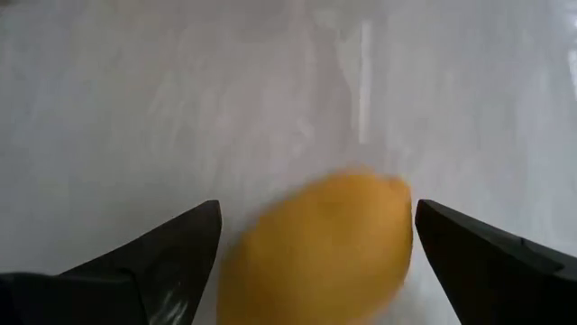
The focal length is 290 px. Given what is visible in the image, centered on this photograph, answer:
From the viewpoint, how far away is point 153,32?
0.143 m

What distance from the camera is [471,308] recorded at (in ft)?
0.262

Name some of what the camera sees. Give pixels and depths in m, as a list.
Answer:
- yellow lemon-shaped fruit (315, 244): 0.106 m

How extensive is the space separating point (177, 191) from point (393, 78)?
118 mm

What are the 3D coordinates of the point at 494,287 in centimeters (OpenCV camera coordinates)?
(4.9, 3.0, 7.1)

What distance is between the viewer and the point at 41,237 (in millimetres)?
114

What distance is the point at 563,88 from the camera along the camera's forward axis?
0.163m

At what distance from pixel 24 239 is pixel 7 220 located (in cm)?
1.0

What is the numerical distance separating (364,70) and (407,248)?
0.089m

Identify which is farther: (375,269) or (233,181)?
(233,181)

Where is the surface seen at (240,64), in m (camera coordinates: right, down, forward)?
(-0.026, -0.049, 0.144)

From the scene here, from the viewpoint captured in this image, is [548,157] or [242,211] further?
[548,157]

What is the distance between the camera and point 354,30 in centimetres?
15.7

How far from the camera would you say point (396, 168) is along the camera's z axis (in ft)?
0.455

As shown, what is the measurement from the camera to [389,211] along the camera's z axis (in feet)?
0.372

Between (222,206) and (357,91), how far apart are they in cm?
8.5

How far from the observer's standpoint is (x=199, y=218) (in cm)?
8.8

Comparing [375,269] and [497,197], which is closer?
[375,269]
